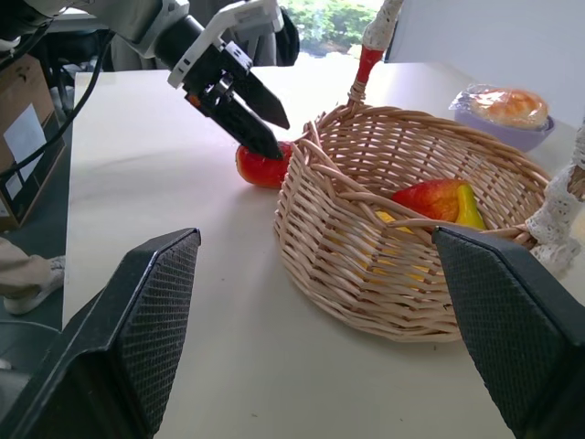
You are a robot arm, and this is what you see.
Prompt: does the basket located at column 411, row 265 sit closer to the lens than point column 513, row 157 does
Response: yep

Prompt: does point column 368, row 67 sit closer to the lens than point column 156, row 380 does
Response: nope

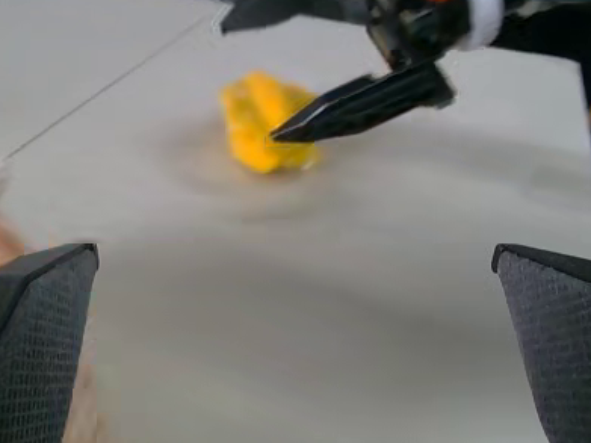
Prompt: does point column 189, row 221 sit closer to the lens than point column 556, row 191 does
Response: yep

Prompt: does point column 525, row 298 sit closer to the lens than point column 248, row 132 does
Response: yep

